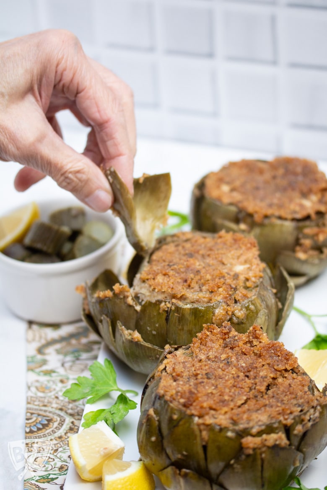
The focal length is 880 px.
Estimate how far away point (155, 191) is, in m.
0.533
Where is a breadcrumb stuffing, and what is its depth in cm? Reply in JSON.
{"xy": [202, 269], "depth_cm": 49.3}
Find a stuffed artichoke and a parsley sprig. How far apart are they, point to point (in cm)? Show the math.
Stuffed artichoke: at (186, 294), depth: about 47.6 cm
Parsley sprig: at (98, 391), depth: about 47.5 cm
Difference in the image plane: about 7.0 cm
Depth difference = 47.6 - 47.5 = 0.1 cm
Straight-line distance = sqrt(difference in the image plane^2 + depth difference^2) = sqrt(7.0^2 + 0.1^2) = 7.0 cm
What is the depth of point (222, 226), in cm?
56.8
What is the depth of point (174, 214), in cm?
65.6
